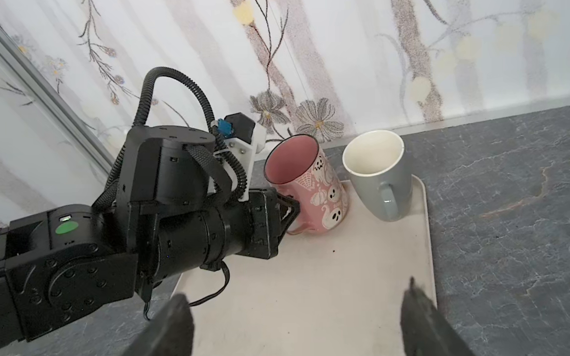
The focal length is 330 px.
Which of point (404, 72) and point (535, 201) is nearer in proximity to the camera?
point (535, 201)

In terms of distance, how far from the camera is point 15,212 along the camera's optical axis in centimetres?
75.8

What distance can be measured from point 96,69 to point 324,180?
1.933ft

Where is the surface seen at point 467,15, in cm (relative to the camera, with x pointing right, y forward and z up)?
(28.0, 47.3, 23.2)

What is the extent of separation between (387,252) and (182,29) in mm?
510

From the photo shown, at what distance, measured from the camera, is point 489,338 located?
13.75 inches

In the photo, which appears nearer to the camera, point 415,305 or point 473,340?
point 415,305

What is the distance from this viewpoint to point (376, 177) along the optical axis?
1.317 ft

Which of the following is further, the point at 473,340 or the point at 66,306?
the point at 473,340

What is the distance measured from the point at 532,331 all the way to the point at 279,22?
1.675 feet

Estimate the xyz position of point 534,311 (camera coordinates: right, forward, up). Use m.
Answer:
(0.245, 0.345, -0.120)

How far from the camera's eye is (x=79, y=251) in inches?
10.38

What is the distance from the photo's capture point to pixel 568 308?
335 millimetres

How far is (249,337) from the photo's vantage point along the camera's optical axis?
18.22 inches

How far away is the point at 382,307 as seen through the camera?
41.1 centimetres

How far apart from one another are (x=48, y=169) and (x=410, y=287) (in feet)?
2.705

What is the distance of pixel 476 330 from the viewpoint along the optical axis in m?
0.358
